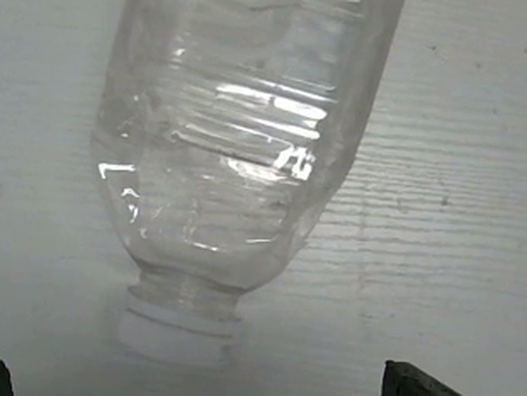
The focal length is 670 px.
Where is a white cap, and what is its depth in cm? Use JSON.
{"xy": [167, 335], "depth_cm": 21.3}
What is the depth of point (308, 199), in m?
0.202
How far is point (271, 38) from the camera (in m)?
0.188
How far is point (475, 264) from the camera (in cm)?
26.6
